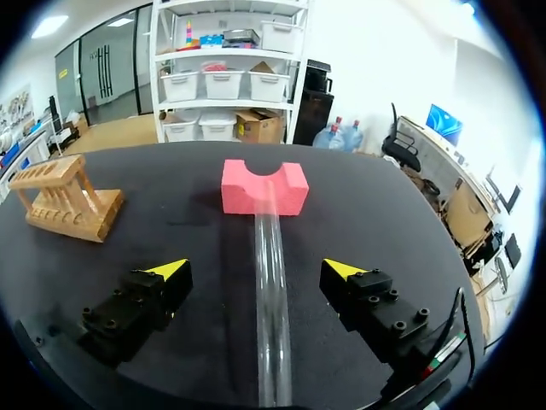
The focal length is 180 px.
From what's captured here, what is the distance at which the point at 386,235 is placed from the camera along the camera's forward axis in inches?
7.10

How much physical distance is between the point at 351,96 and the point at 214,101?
1493 mm

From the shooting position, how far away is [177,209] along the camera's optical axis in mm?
176

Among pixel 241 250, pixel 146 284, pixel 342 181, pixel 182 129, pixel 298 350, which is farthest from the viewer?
pixel 182 129

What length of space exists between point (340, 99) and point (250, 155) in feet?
6.418

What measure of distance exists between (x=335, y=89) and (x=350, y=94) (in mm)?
193

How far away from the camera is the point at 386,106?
1630mm

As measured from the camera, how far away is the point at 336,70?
1.415 meters

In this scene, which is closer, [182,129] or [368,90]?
[182,129]

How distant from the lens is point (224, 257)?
0.475 ft

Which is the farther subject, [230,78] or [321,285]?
[230,78]

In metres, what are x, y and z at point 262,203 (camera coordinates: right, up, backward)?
(0.000, -0.004, -0.164)

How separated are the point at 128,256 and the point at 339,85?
6.997ft

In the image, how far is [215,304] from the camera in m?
0.114

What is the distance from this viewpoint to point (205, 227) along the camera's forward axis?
165 mm

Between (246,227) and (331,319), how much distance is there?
0.114 meters

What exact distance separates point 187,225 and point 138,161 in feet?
0.543

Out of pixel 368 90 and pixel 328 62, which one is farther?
pixel 368 90

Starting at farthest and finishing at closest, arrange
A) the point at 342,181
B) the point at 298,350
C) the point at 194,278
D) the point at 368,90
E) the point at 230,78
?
the point at 368,90
the point at 230,78
the point at 342,181
the point at 194,278
the point at 298,350

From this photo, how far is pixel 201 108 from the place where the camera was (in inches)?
60.54

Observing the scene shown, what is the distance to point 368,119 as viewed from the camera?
1798 millimetres

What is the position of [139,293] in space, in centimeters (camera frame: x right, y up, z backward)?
(-5.3, -4.1, -5.7)

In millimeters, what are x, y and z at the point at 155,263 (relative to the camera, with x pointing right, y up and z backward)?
(-91, -55, -129)
